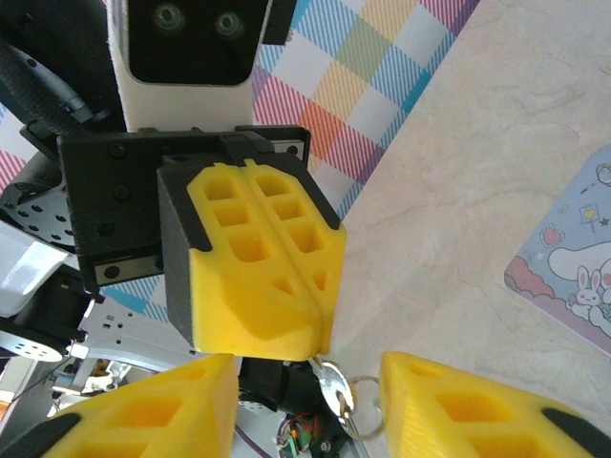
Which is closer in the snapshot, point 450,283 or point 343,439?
point 450,283

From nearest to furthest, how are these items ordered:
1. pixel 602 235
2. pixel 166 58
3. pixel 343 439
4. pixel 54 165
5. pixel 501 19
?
1. pixel 166 58
2. pixel 54 165
3. pixel 602 235
4. pixel 343 439
5. pixel 501 19

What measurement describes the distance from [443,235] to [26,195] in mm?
441

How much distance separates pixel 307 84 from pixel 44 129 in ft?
1.918

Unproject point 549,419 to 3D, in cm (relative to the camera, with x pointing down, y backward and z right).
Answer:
(3.1, -6.1, 4.1)

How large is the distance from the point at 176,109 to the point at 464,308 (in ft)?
1.236

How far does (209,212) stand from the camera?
107mm

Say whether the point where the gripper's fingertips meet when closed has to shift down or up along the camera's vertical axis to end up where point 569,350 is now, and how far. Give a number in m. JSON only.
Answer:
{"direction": "down", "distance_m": 0.064}

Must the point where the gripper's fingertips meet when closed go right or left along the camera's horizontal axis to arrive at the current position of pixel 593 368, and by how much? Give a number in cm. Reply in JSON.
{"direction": "right", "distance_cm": 22.3}

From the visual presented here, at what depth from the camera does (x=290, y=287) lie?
9.9 centimetres

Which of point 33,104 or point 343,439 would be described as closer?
point 33,104

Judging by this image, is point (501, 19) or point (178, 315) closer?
point (178, 315)

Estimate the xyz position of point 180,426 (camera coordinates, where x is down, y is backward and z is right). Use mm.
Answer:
(32, -61, -20)

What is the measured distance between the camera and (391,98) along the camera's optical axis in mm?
762

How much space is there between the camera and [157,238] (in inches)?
5.79

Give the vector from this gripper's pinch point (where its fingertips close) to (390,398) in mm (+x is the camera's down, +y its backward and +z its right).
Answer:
(2, 11, 18)

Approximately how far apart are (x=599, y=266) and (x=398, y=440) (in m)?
0.332

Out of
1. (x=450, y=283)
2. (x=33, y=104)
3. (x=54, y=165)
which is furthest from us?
(x=450, y=283)

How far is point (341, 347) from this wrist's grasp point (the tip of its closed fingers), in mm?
500

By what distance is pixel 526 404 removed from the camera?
0.065 metres

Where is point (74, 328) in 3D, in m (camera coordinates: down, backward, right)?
(0.109, -0.412, -0.250)

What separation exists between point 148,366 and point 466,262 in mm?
399

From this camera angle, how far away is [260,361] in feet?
1.647

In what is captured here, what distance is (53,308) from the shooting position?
402 millimetres

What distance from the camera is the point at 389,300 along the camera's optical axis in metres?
0.522

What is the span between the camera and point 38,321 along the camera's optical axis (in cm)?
39.1

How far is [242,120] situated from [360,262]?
1.630 ft
